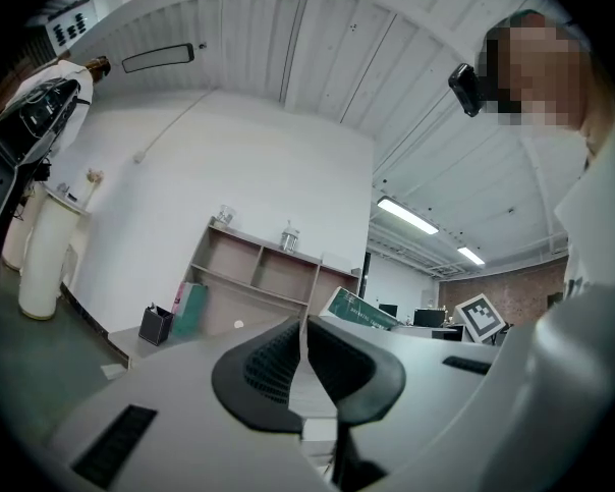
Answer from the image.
Which is further into the scene, the point at (398, 187) or the point at (309, 137)? point at (398, 187)
Depth estimate for the point at (319, 368), please. (Unit: centimetres) A rough figure will do. 9
how far is the point at (319, 368) from the point at (226, 316) in real life
(Unit: centimetres) A rough figure will do. 84
Based on this photo, what's the distance between the point at (438, 303) and the point at (398, 187)? (Unit: centimetres) A rough figure will do. 447
The point at (332, 201) or the point at (438, 303): which one is nearer the camera? point at (332, 201)
Range to the point at (226, 316)? (Unit: centimetres) A rough figure will do. 74
